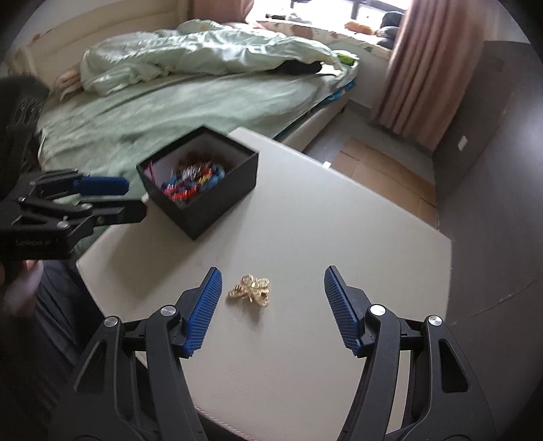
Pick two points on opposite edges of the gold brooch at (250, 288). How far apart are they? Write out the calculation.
Physical span ~ 2.4 cm
Opposite edges: (248, 299), (254, 276)
Span in the image = sqrt((254 - 248)**2 + (299 - 276)**2) = 24 px
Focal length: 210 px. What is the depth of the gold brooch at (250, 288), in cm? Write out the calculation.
Depth = focal length * physical span / span in the image = 210 * 2.4 / 24 = 21.0 cm
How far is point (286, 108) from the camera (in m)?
0.52
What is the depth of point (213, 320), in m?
0.18
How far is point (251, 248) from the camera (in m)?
0.23
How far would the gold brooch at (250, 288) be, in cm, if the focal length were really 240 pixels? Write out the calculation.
Depth = focal length * physical span / span in the image = 240 * 2.4 / 24 = 24.0 cm
